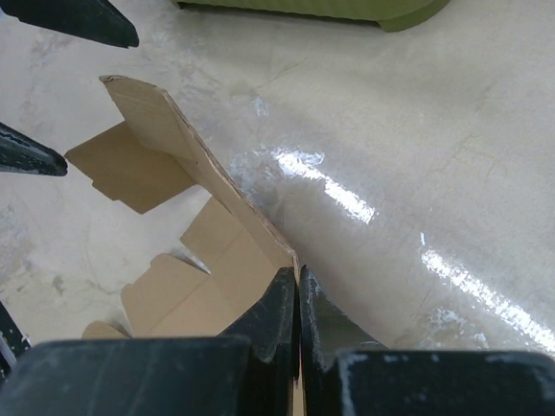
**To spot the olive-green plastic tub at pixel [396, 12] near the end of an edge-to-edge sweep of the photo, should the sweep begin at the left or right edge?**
left

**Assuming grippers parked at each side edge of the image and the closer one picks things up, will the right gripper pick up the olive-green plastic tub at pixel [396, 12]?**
yes

